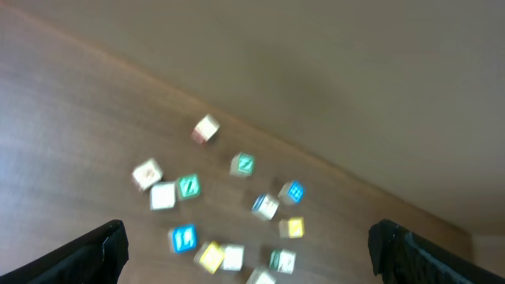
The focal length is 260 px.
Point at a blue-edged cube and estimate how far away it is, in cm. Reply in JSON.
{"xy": [292, 193], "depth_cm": 47.2}
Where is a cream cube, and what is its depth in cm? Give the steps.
Location: (147, 173)
Edge pixels: (140, 164), (153, 184)
Apparent size = √((153 − 140)² + (184 − 164)²) = 24 px
True size ≈ 3.4 cm
Depth = focal length × true size ÷ apparent size = 260 × 3.4 ÷ 24 = 36.8 cm
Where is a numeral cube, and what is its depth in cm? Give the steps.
Location: (183, 240)
Edge pixels: (169, 242), (196, 235)
Apparent size = √((196 − 169)² + (242 − 235)²) = 28 px
True size ≈ 3.8 cm
Depth = focal length × true size ÷ apparent size = 260 × 3.8 ÷ 28 = 35.3 cm
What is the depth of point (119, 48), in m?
0.406
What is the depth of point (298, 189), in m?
0.481
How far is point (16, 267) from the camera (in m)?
0.294
